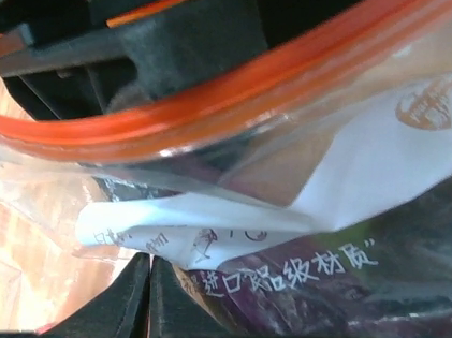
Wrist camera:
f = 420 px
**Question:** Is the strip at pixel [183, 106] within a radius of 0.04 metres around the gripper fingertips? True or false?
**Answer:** False

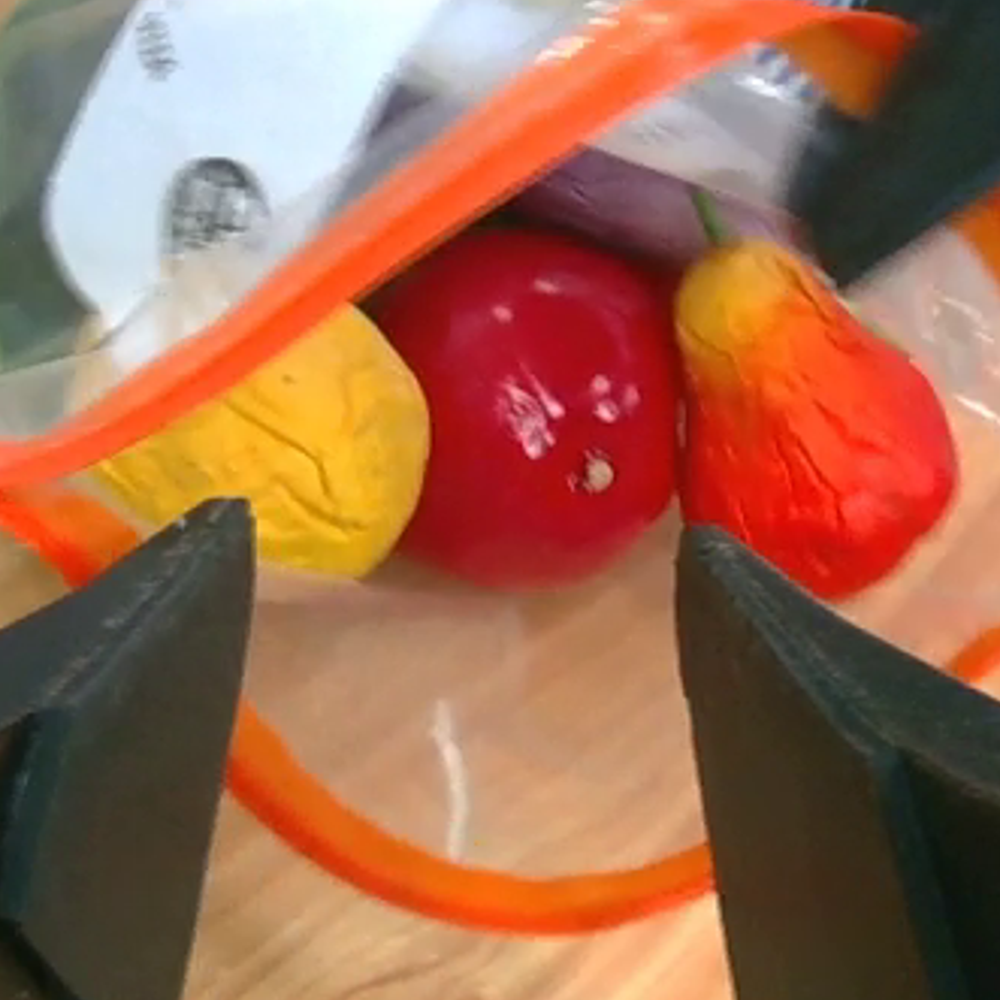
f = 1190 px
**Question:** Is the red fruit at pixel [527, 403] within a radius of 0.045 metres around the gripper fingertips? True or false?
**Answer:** False

